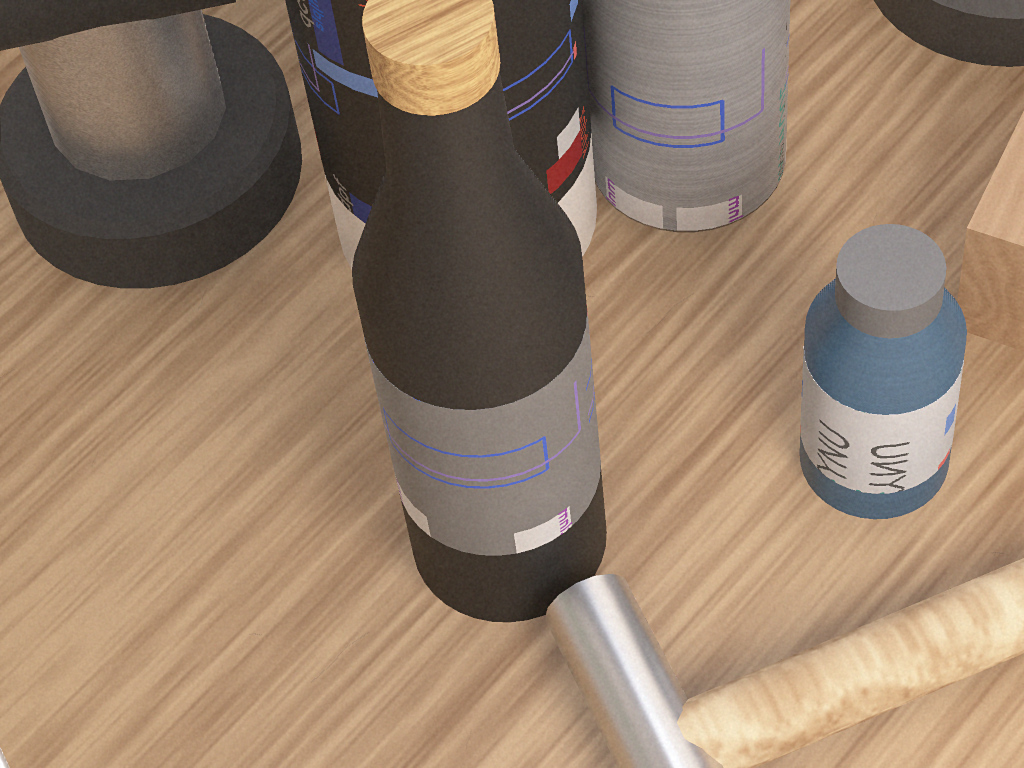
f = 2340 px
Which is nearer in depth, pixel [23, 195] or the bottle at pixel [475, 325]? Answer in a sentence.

The bottle at pixel [475, 325] is closest.

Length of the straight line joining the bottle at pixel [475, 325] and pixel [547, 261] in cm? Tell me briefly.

Somewhere around 2.4 cm.

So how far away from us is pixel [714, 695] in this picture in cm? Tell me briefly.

Roughly 65.8 cm from the viewpoint.

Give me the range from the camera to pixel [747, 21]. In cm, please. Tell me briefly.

About 70.1 cm from the camera.

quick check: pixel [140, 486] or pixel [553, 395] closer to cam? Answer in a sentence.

Pixel [553, 395] is nearer the lens.

